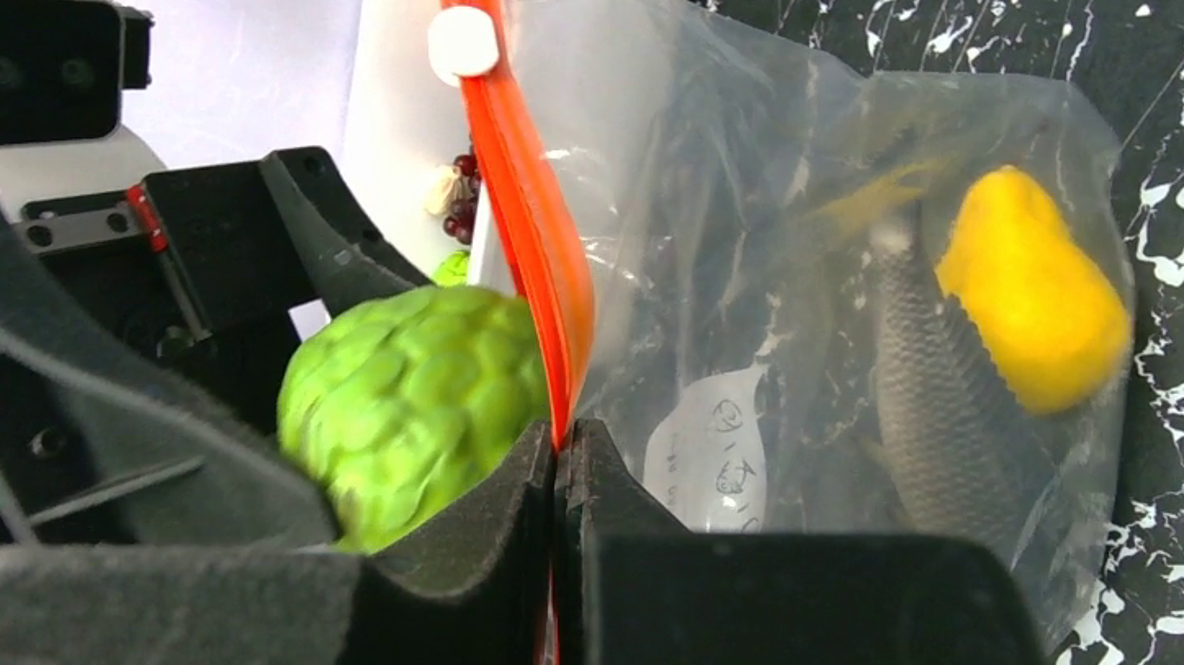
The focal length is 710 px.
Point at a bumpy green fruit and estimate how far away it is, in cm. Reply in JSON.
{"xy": [412, 388], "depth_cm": 14.4}
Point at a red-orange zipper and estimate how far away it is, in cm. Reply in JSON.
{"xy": [538, 236], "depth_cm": 18.2}
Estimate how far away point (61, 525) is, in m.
0.16
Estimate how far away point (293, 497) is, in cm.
14.2
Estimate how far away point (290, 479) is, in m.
0.14
